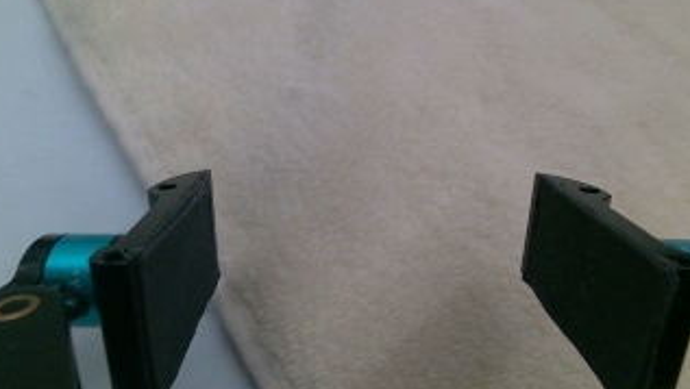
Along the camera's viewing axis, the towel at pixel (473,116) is 147 millimetres out.
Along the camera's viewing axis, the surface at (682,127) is 159 millimetres out.
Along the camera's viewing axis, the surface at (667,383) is 68 millimetres out.
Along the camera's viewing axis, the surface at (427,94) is 148 millimetres out.
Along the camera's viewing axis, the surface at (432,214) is 130 millimetres out.
